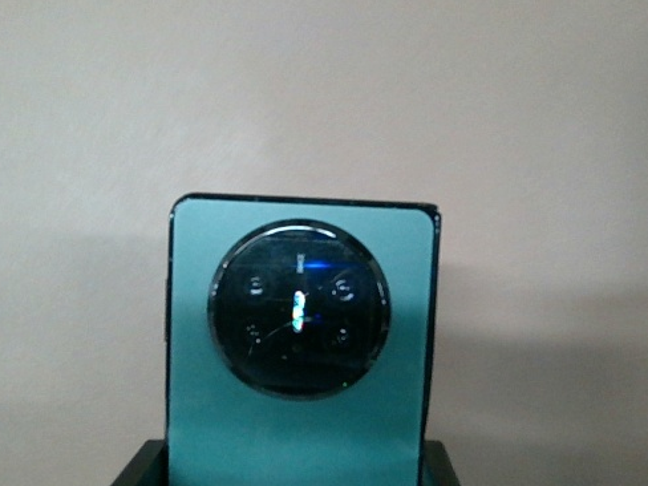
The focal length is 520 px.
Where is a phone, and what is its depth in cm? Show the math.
Pixel: (299, 316)
Edge pixels: (167, 391), (427, 402)
Span in the image = √((427 − 167)² + (402 − 391)²) = 260 px
Actual span ≈ 7.0 cm
Distance = focal length × actual span ÷ span in the image = 520 × 7.0 ÷ 260 = 14.0 cm
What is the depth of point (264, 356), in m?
0.133
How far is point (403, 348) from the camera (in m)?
0.136
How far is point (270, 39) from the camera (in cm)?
22.0
